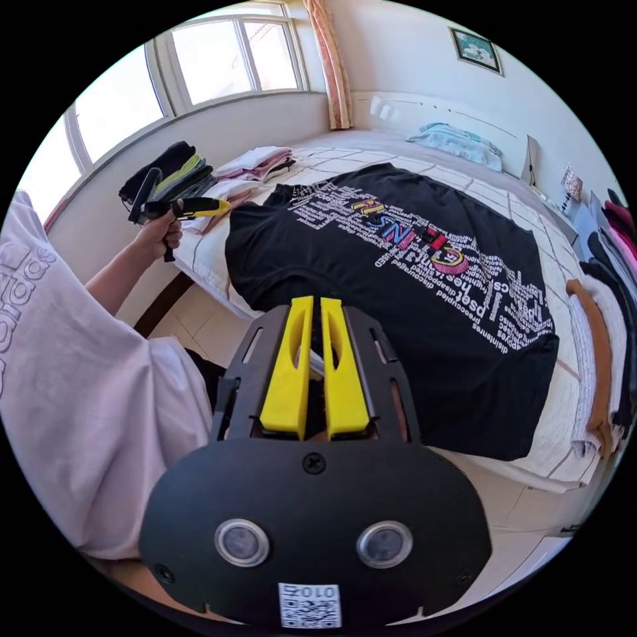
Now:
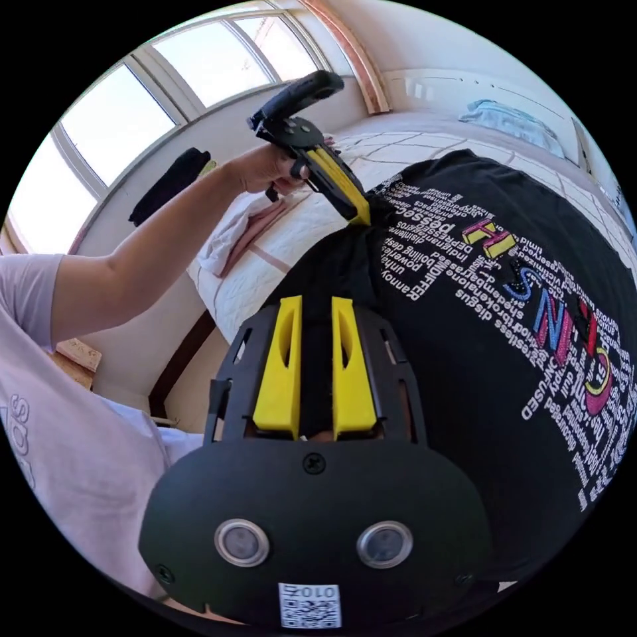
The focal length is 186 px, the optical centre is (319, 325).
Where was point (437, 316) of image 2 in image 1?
[327, 234]
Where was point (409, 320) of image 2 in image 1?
[313, 236]
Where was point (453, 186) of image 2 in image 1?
[360, 185]
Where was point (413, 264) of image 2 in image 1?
[320, 217]
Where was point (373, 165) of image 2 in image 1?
[315, 173]
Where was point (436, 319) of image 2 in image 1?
[326, 235]
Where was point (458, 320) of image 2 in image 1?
[337, 234]
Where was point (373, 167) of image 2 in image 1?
[314, 174]
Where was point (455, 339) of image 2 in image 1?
[334, 240]
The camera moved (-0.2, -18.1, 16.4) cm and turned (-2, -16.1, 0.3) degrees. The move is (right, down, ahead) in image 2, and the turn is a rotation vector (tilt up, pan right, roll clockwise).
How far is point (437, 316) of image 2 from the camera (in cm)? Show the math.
Match in image 1: (327, 234)
Lens distortion: too large to triangulate
Estimated depth ≈ 15.1 cm
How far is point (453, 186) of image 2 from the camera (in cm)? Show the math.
Match in image 1: (360, 185)
Lens distortion: too large to triangulate
Estimated depth ≈ 22.2 cm
